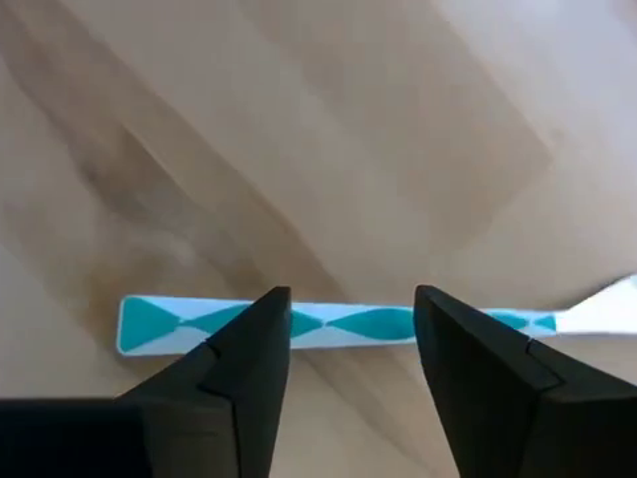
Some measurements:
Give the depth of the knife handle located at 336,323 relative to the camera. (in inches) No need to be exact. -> Depth: 5 in.
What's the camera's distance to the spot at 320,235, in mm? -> Approximately 120 mm.
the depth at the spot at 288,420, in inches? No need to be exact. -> Its depth is about 5 in.
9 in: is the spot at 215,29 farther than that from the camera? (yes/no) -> no
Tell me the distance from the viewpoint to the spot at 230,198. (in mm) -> Close to 116 mm.
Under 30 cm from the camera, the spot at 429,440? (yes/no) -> yes
